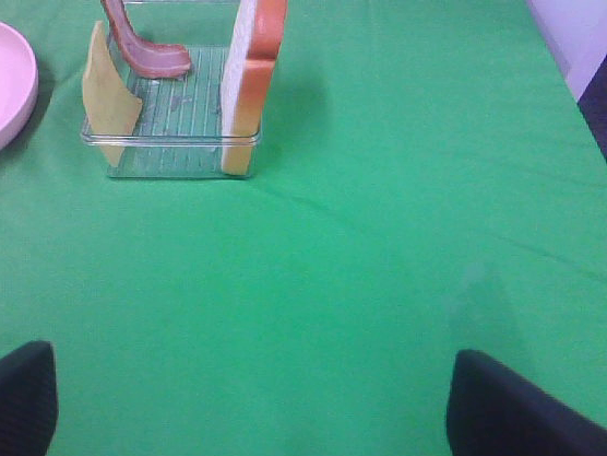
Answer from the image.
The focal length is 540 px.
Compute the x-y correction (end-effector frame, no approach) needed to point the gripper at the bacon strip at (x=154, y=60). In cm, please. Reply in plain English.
Translate 8.6 cm to the left and 4.9 cm up.
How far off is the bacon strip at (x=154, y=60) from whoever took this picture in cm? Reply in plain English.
50.6 cm, roughly.
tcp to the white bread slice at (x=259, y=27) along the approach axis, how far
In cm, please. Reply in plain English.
The white bread slice at (x=259, y=27): 26.6 cm.
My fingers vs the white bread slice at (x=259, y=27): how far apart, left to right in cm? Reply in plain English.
Close to 0.6 cm to the right.
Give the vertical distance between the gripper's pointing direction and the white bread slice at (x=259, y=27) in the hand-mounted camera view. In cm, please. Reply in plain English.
7.5 cm up in the wrist view.
